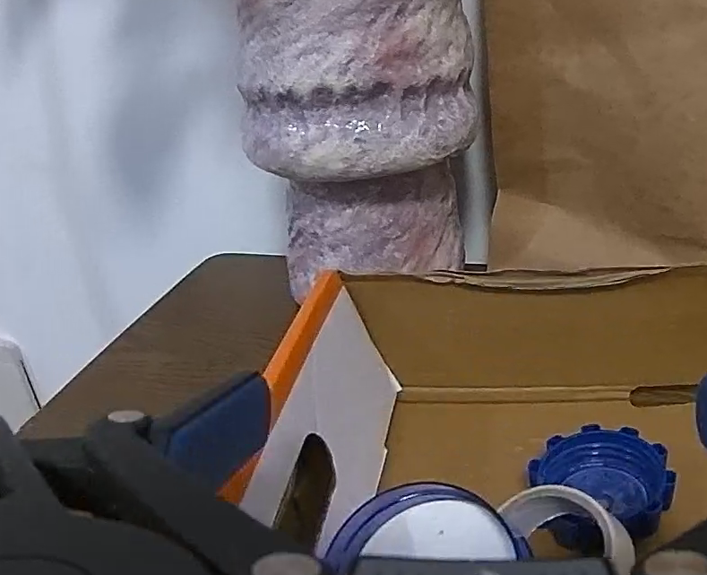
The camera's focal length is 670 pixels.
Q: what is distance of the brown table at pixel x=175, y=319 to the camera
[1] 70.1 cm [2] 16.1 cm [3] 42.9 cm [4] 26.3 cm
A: 3
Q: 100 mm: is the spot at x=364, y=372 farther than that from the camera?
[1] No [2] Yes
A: 2
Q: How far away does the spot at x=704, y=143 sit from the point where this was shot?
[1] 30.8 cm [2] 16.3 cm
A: 1
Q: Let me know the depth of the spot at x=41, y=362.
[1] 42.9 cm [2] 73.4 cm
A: 2
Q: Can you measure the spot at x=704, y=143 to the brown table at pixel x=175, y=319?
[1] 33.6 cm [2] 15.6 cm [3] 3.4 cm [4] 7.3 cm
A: 1
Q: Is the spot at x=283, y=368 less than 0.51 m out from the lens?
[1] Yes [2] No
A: 1
